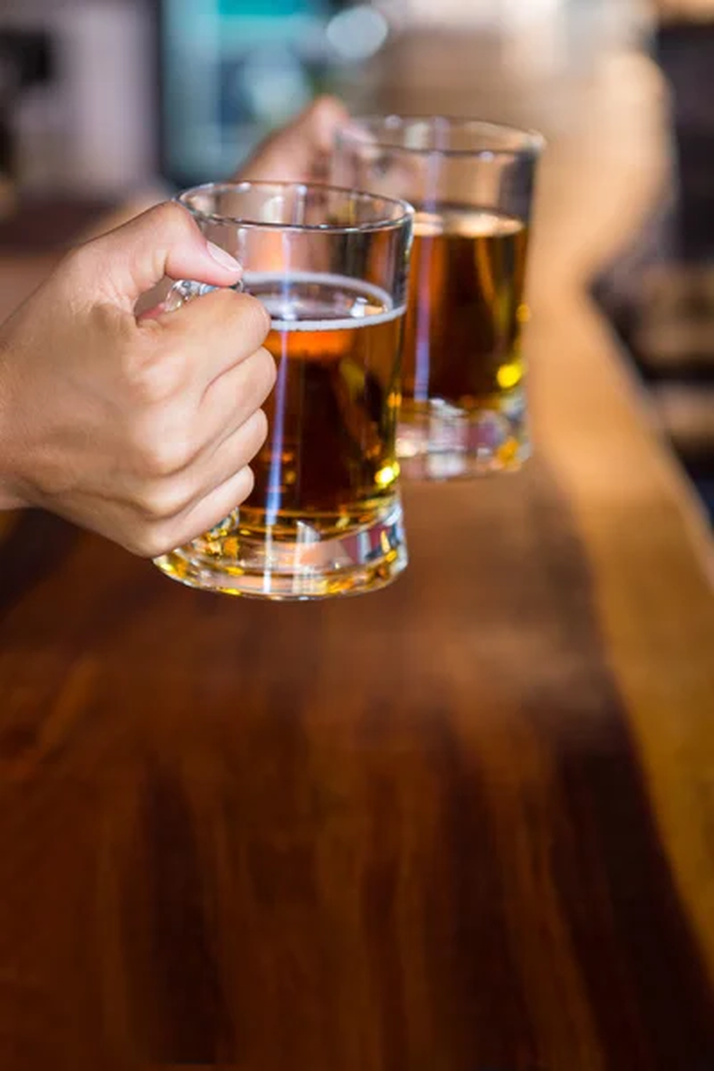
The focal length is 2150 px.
Query: how wide the second beer mug located at x=315, y=393 is? Roughly is fine. Tell me briefly.
Result: That'd be about 0.08 m.
Query: how long is the second beer mug located at x=315, y=393 actually, not in the image
Roughly is fine. Tell me briefly.
Result: Looks like 0.14 m.
Query: Need to know how long the glass rim located at x=295, y=227 is before moving on. Roughly is fine. Tell me briefly.
Result: 0.08 m.
Query: How long is the beer glass base located at x=297, y=563 in actual size? Roughly is fine. Tell me briefly.
Result: About 0.08 m.
